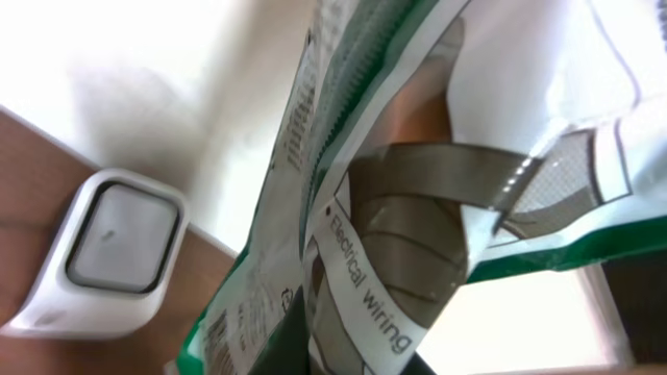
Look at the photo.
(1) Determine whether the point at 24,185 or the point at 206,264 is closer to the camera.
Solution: The point at 24,185
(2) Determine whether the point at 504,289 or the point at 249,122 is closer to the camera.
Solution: The point at 249,122
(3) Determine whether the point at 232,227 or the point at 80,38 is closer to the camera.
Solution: The point at 80,38
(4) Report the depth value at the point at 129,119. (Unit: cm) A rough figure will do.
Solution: ~28 cm
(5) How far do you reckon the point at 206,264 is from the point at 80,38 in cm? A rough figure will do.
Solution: ~27 cm
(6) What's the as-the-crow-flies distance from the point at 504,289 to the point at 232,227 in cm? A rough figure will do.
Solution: ~34 cm
